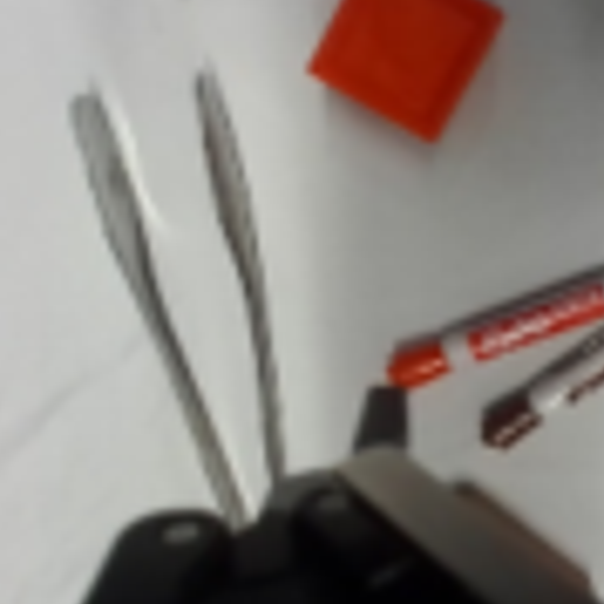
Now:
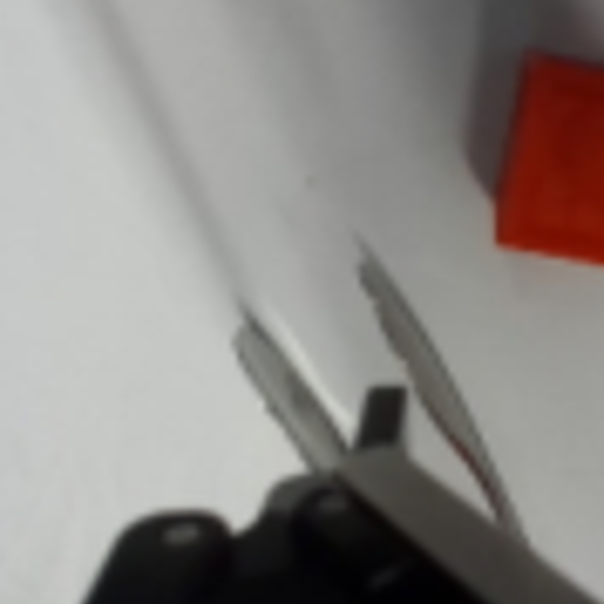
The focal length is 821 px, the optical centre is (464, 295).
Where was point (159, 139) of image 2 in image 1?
out of view
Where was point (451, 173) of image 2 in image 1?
[299, 27]
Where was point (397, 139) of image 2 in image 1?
out of view
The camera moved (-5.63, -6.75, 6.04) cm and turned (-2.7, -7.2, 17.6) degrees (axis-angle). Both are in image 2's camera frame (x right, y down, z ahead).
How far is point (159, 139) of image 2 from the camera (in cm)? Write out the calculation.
Match in image 1: out of view, so can't triangulate
Depth ≈ 29.1 cm
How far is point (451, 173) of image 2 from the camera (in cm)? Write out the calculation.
Match in image 1: (299, 27)
Lens distortion: small
Corrected for the turn = (299, 27) rotated by (2.7, 7.2, -17.6) degrees = (323, 38)
Shift in y = 38 − 173 = -135 px
Pixels from centre = 38 − 295 = -257 px
Depth = (focal length × move down − pixels from centre × move ahead) ÷ shift = (821 × (-6.75) − (-257) × 6.04) ÷ (-135) = (-5541.75 − (-1552.28)) ÷ (-135) = -3989.47 ÷ (-135) = 29.6 cm
